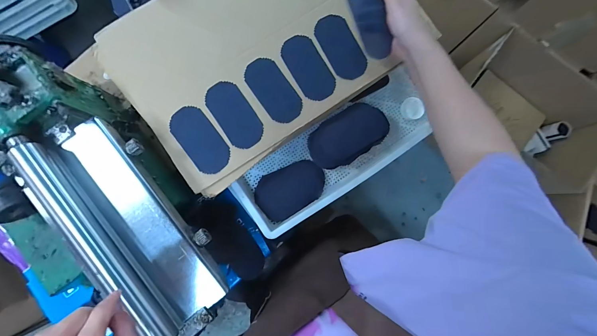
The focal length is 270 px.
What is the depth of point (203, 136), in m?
0.498
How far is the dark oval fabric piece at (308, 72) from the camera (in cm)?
51.8
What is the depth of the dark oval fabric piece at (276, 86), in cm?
51.1
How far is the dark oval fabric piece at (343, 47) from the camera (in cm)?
51.6
